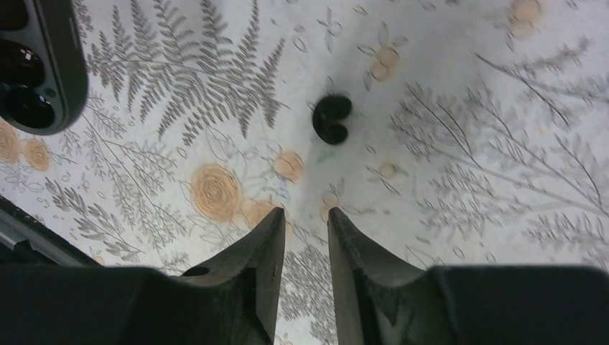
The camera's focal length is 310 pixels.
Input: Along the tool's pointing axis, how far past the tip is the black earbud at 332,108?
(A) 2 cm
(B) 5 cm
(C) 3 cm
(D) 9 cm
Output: (B)
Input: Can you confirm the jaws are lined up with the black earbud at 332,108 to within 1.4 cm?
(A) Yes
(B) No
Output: (B)
